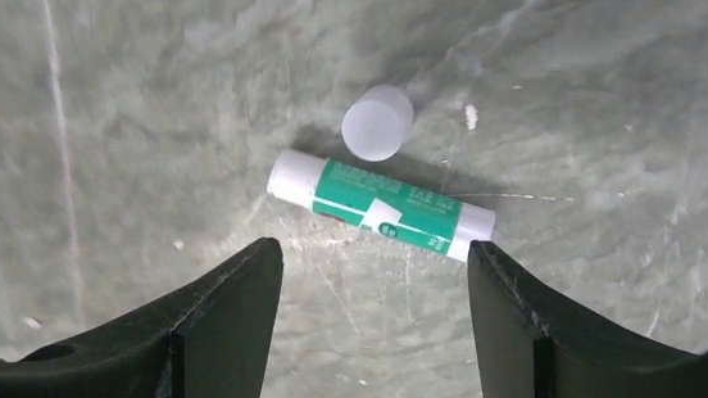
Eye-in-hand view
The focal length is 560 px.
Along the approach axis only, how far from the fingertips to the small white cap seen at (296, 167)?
About 4.4 centimeters along the axis.
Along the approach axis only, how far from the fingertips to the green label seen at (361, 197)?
About 3.2 centimeters along the axis.
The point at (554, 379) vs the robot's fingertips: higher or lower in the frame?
The point at (554, 379) is lower in the frame.
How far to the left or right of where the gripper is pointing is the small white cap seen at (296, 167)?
Approximately 2.8 centimeters left.
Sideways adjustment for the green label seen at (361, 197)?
Maybe 0.6 centimeters left.
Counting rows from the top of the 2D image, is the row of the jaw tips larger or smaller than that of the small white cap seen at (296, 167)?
The row number is larger for the jaw tips.
